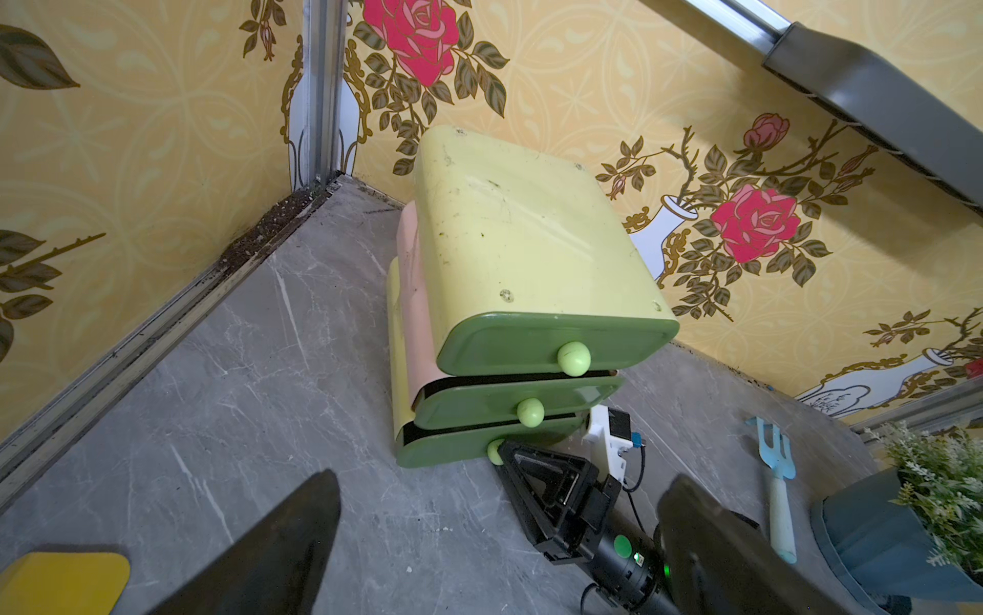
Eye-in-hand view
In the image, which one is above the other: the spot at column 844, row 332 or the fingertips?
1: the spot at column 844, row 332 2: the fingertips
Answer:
1
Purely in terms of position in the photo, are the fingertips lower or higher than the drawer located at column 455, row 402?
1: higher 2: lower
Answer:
2
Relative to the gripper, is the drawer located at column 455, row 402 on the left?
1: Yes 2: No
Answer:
1
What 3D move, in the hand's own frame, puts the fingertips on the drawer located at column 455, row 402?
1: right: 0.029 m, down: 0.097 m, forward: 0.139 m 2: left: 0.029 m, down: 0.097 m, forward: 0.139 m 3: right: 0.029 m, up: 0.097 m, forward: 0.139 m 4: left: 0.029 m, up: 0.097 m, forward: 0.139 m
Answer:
2
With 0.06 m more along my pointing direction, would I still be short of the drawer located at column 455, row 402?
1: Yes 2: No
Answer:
1
